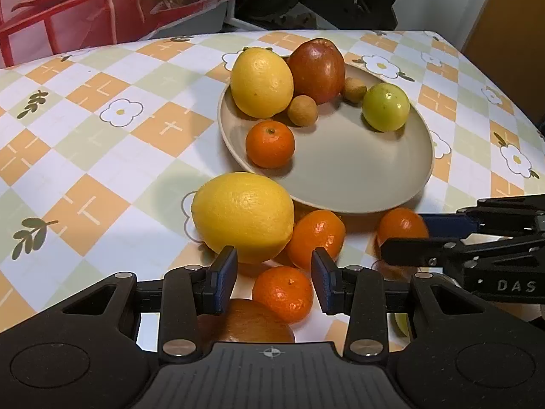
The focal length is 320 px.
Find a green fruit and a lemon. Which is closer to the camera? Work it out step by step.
Green fruit: at (386, 107), depth: about 27.9 cm
Lemon: at (244, 211), depth: about 17.5 cm
Depths: 17.5 < 27.9
Closer: lemon
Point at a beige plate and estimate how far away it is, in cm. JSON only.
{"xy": [346, 166], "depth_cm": 26.8}
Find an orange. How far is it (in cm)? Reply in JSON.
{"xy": [282, 289], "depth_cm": 17.4}
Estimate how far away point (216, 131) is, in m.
0.279
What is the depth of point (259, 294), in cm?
17.5
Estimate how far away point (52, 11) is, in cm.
54.0
